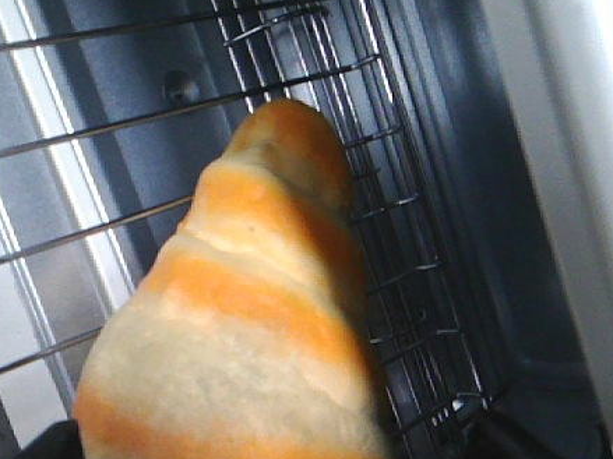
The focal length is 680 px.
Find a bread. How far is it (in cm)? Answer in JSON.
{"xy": [231, 392], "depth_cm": 14.3}
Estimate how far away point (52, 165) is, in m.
0.21
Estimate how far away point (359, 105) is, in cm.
29.8
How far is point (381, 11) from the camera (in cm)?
29.5
